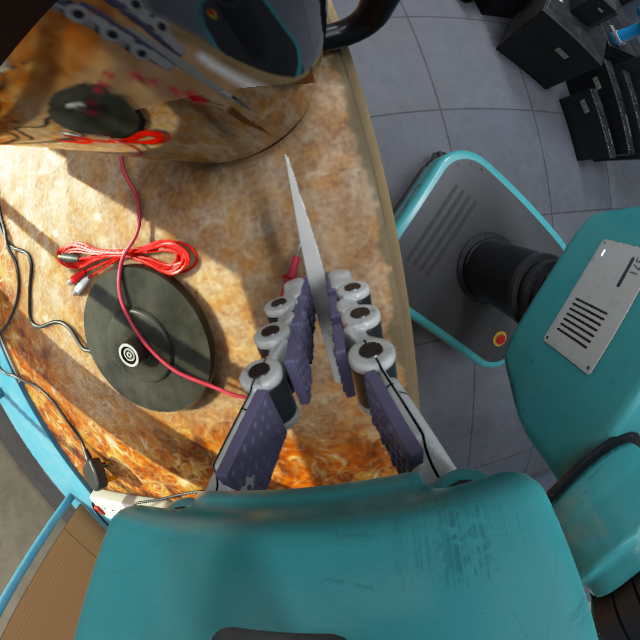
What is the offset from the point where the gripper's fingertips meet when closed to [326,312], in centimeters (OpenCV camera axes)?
(0.3, 0.2, 1.7)

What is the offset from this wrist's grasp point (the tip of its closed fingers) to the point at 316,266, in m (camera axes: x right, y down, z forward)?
(-0.002, -0.022, 0.007)

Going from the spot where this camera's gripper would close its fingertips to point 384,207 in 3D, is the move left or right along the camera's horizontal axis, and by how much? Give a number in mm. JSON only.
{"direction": "right", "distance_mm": 47}

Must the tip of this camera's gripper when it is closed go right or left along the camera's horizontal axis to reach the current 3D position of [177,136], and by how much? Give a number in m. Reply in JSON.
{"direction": "left", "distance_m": 0.054}

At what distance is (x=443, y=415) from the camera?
1166 mm

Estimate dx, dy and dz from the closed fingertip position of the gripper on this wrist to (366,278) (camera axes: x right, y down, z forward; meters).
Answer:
(0.035, -0.025, 0.074)

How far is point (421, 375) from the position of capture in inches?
43.31

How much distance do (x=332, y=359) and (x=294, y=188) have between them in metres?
0.099

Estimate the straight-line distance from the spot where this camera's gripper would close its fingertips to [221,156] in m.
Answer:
0.106

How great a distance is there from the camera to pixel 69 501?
0.354m

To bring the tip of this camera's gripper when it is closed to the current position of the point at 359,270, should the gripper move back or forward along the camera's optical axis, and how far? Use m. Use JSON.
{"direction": "forward", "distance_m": 0.072}

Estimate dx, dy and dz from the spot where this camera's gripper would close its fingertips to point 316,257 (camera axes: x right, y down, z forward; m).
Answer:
(-0.002, -0.027, 0.005)

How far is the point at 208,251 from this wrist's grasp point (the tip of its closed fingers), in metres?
0.122

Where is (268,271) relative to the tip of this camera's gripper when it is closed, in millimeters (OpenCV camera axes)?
(-40, -31, 75)

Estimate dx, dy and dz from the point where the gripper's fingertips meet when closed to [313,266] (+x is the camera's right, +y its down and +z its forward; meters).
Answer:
(-0.004, -0.022, 0.007)

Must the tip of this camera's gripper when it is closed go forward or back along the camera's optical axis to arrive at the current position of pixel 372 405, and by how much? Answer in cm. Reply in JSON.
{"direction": "back", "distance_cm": 6.3}

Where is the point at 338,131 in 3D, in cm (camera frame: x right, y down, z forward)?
(1.3, -13.5, 18.6)

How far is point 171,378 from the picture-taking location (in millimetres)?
247
